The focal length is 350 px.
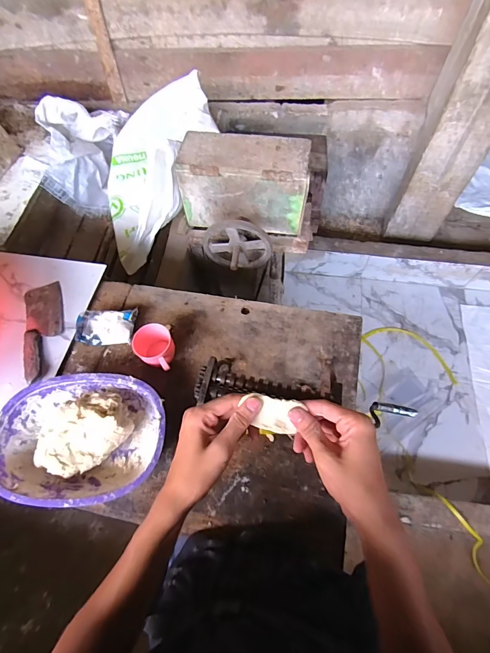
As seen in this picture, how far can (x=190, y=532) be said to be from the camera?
58.8 cm

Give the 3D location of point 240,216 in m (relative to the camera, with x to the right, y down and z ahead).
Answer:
(-0.014, -0.334, 1.068)

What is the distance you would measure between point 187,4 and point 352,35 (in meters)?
0.627

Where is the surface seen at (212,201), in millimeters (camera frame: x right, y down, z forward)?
(-96, -366, 1029)

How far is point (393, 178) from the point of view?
1743 mm

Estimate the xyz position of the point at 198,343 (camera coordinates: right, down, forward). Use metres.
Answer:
(-0.100, 0.037, 0.754)

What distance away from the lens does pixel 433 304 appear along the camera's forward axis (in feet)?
5.716

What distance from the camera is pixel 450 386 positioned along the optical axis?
155.1 cm

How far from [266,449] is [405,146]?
1589 millimetres

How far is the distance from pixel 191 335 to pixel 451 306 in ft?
4.926

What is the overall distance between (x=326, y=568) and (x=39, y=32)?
201.9cm

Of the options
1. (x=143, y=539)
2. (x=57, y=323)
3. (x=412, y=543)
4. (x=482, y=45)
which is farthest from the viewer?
(x=412, y=543)

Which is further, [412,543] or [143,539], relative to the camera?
[412,543]

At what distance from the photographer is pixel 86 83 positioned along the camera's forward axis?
157.1 centimetres

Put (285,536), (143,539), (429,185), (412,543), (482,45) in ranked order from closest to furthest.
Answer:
(143,539) < (285,536) < (482,45) < (412,543) < (429,185)

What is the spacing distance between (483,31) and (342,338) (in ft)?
3.763

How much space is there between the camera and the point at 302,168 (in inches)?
35.39

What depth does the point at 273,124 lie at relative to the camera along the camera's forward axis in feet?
5.125

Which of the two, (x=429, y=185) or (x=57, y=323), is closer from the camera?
(x=57, y=323)

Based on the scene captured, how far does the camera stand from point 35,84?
1.569 m

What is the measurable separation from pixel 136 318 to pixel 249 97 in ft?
4.179

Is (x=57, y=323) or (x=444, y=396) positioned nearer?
(x=57, y=323)

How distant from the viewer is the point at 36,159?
1369 mm
